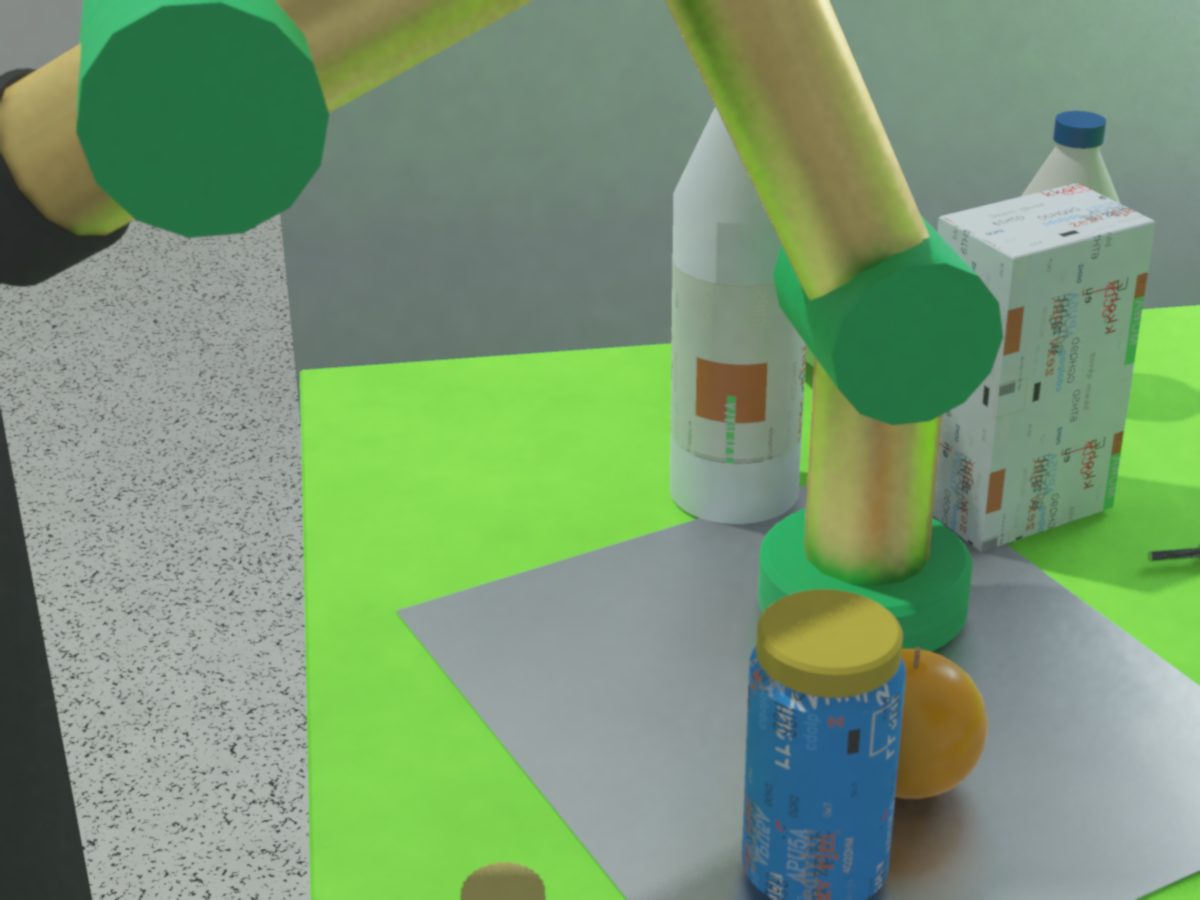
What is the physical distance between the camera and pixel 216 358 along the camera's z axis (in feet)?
9.97

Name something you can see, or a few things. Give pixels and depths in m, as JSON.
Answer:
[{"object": "jar", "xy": [822, 746], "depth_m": 0.773}, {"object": "bolt", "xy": [1174, 554], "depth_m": 1.057}]

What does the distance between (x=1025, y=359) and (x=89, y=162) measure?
0.54 m

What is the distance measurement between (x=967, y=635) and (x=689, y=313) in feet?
0.75

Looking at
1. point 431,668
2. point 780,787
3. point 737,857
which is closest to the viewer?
point 780,787

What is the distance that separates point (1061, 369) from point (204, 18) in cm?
56.0

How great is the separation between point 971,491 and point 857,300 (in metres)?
0.22

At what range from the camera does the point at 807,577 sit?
98.6 centimetres

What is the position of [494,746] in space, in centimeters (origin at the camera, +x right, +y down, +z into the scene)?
(-5.1, 14.4, 92.7)

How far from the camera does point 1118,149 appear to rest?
149.2 centimetres

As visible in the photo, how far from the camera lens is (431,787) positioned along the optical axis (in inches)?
35.48

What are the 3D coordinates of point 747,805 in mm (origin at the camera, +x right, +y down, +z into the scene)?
(63, 152, 820)

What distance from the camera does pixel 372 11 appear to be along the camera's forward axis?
69.3 centimetres

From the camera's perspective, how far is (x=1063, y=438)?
106.0cm

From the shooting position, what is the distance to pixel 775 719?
77.8 cm

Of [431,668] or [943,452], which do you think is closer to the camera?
[431,668]

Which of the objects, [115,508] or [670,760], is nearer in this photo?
[670,760]

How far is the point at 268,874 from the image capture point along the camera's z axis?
2.01 m
